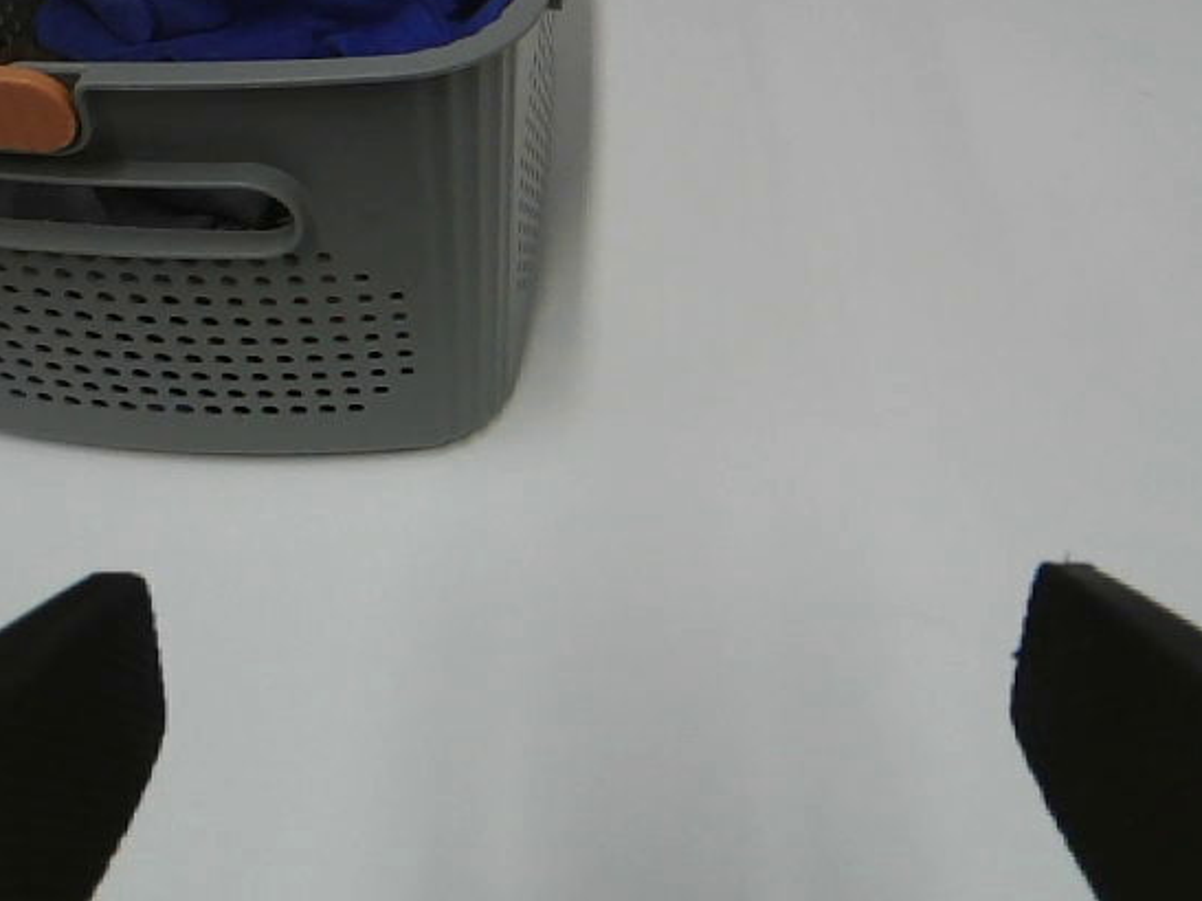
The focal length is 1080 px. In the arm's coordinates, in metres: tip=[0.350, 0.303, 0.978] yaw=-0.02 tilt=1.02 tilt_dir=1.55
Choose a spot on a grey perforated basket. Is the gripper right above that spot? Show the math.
Grey perforated basket: at (223, 321)
Where the gripper would land: below the picture
Error right in the picture ≈ -0.115 m
Error up in the picture ≈ 0.182 m
Picture right, in the arm's axes = (cos(yaw), sin(yaw)) = (cos(-0.02), sin(-0.02)) = (1.000, -0.020)
Picture up, in the arm's axes = (-sin(yaw), cos(yaw)) = (0.020, 1.000)
Move = error right * picture right + error up * picture up = -0.115 * (1.000, -0.020) + 0.182 * (0.020, 1.000) = (-0.111, 0.184) m
Target = tip + move = (0.350, 0.303) + (-0.111, 0.184) = (0.239, 0.487) m
Distance to move = sqrt((-0.111)^2 + 0.184^2) = 0.215 m
Lined up (within 0.02 m)? 0.215 >= 0.02, so no
